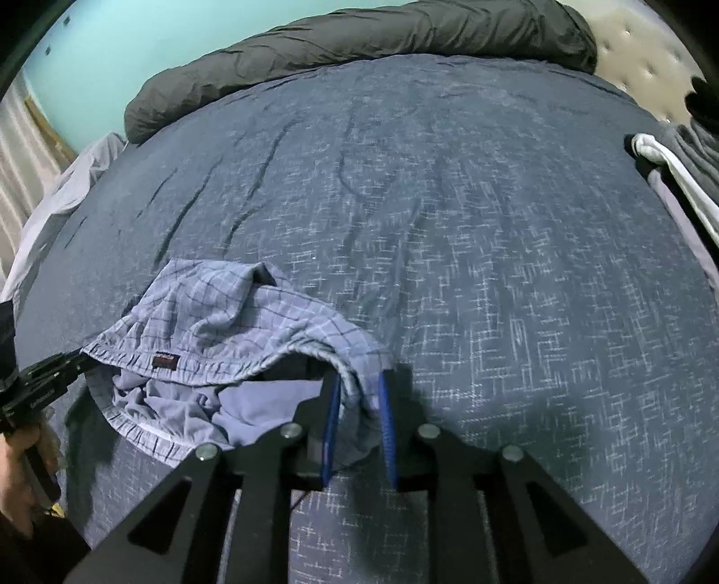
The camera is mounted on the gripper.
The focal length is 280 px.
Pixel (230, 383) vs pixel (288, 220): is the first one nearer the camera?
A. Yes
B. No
A

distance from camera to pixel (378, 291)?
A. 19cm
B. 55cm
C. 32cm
A

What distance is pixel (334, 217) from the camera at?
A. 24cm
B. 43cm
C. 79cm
A

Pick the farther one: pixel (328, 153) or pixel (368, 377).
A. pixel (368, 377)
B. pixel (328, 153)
B

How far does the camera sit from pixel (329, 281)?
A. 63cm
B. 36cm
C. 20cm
C

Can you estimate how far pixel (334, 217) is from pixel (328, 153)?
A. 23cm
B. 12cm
B

